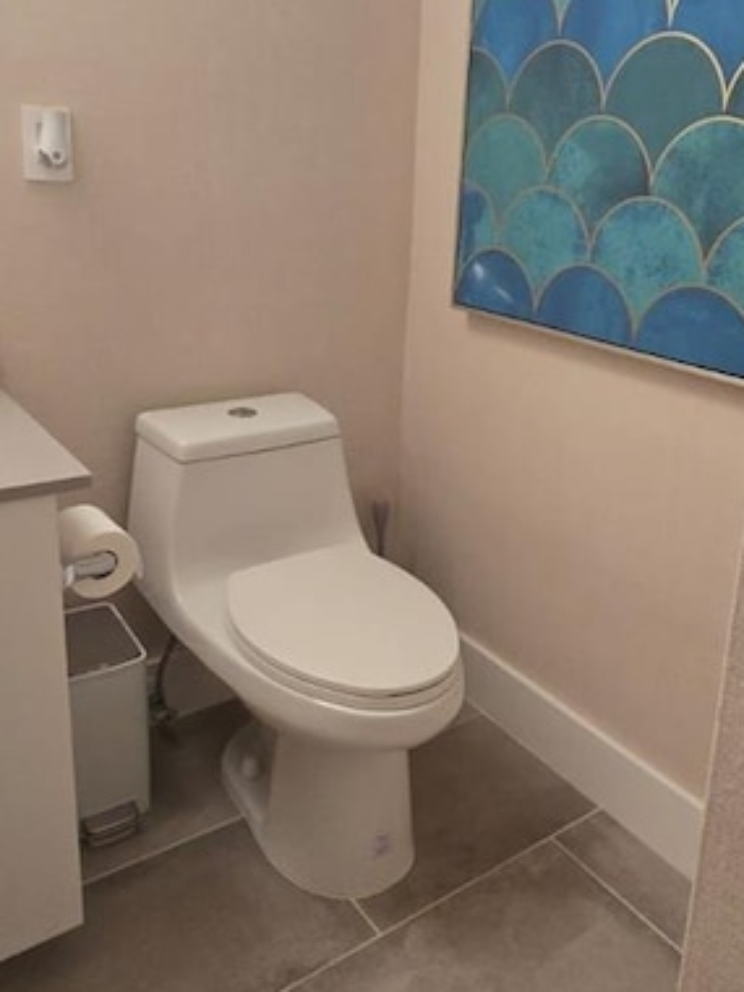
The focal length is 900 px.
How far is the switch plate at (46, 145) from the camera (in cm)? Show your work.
Edges: (46, 106), (46, 183)
Real span ~ 13.5 cm
Span in pixels = 183 - 106 = 77 px
Depth = focal length * real span / span in pixels = 900 * 13.5 / 77 = 157.8 cm
